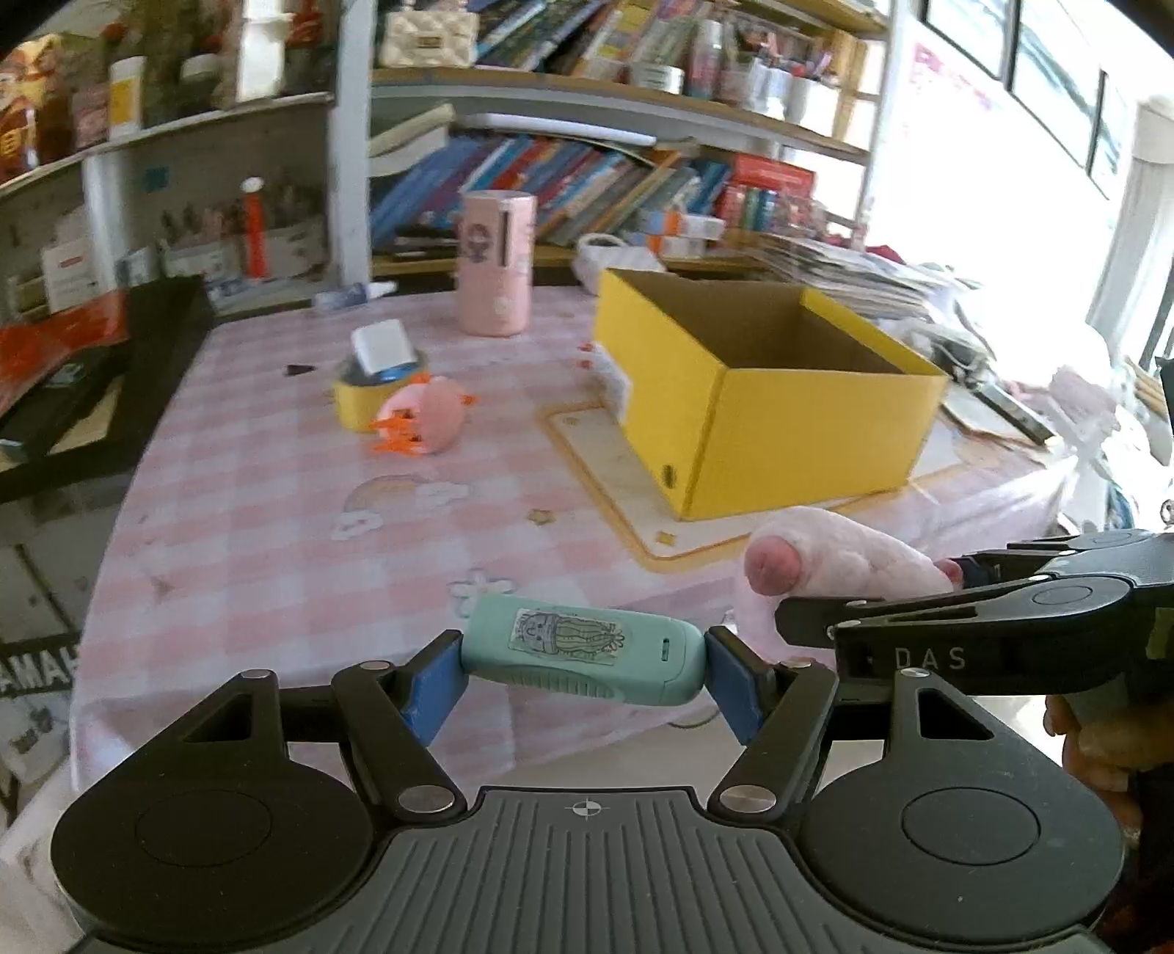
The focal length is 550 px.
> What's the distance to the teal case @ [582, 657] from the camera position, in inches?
The teal case @ [582, 657] sits about 5.1 inches away.
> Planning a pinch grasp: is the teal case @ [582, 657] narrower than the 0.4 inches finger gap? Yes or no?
No
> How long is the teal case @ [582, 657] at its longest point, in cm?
It measures roughly 6.2 centimeters.
